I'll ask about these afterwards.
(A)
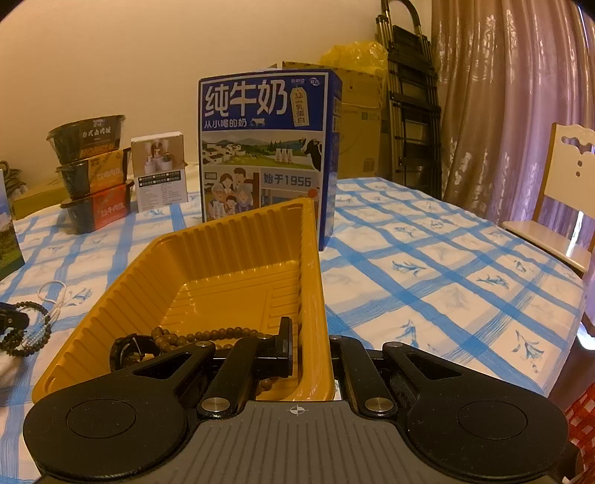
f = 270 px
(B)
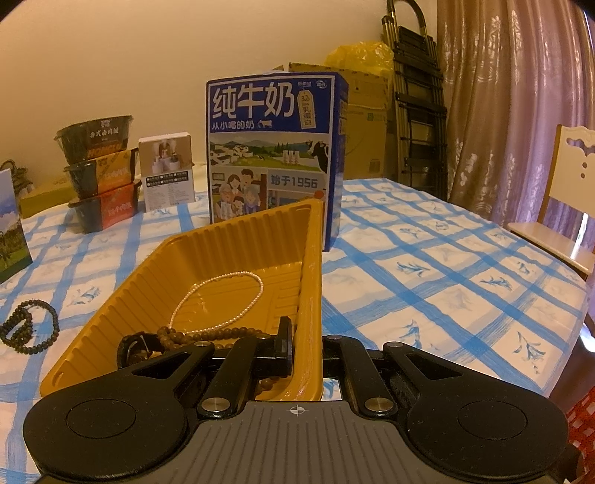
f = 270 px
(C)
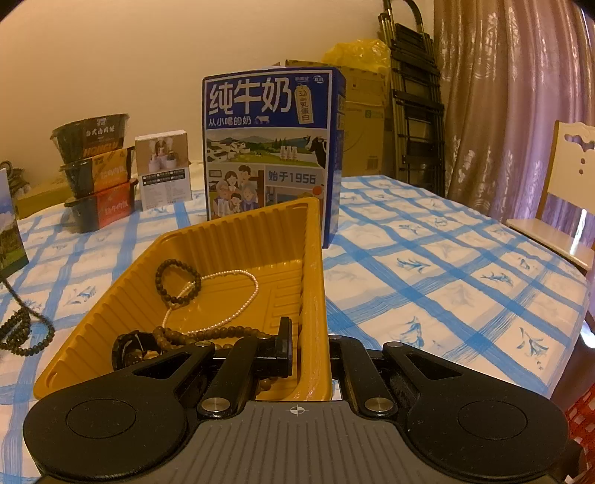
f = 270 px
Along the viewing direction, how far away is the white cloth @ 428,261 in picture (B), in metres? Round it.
~0.42 m
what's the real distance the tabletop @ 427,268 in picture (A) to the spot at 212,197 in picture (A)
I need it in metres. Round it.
~0.37 m
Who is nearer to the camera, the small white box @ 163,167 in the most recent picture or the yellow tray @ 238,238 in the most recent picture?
The yellow tray
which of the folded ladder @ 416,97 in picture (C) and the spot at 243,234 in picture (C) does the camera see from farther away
The folded ladder @ 416,97 in picture (C)
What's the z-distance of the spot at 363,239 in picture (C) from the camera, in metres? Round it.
~0.47 m
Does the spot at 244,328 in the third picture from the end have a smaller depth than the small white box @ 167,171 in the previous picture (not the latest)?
Yes
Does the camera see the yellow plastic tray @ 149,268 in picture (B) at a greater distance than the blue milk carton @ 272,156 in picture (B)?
No
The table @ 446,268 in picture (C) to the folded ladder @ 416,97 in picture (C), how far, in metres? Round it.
~1.40 m
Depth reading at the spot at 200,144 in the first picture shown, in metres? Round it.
~0.42 m
